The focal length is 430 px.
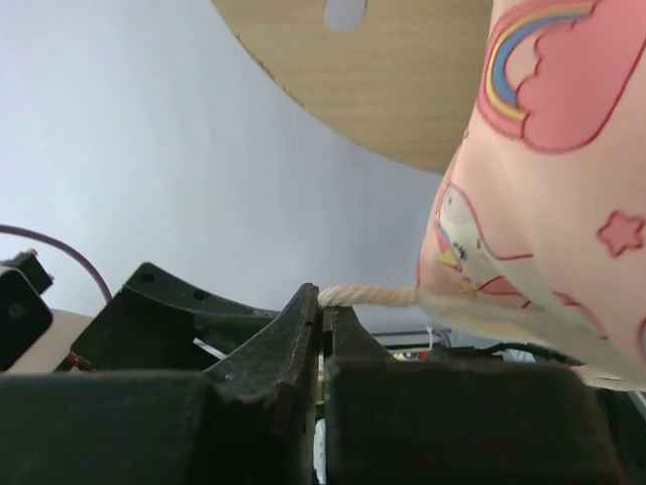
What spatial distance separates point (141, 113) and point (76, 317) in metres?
0.313

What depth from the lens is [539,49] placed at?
0.281 ft

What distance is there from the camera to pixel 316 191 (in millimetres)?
557

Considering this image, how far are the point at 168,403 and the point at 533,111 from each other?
88 mm

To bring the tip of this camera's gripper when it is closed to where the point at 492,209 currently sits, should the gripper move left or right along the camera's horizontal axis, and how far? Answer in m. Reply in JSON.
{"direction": "right", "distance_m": 0.040}

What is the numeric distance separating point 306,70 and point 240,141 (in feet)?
1.217

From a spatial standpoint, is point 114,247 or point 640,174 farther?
point 114,247

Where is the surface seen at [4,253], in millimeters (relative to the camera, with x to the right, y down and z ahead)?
(-413, 14, 575)

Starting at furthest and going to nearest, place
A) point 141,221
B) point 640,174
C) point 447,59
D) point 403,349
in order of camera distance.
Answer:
point 403,349 → point 141,221 → point 447,59 → point 640,174

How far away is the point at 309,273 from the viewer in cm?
63.7

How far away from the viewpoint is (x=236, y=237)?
593 mm

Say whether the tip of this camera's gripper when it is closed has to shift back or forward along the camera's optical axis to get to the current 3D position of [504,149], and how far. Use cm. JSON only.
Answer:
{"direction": "back", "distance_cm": 5.4}

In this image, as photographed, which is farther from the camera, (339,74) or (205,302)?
(205,302)

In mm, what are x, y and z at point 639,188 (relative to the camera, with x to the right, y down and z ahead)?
(58, -10, 75)

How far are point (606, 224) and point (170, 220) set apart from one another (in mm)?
552

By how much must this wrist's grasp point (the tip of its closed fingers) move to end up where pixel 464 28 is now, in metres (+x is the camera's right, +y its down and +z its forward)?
(0.051, -0.095, 0.005)

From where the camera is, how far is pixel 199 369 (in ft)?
0.817

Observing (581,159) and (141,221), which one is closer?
(581,159)

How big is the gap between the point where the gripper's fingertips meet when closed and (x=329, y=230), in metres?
0.446

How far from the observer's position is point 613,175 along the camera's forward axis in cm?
7.9

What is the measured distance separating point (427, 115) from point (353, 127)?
29mm

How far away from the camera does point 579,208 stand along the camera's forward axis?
84mm

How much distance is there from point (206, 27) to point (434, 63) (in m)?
0.358

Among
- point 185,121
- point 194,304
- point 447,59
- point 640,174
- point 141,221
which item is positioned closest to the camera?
point 640,174

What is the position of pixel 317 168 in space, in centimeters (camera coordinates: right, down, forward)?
(-0.6, -9.2, 53.9)

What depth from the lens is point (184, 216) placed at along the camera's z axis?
56.9cm

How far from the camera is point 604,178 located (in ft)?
0.262
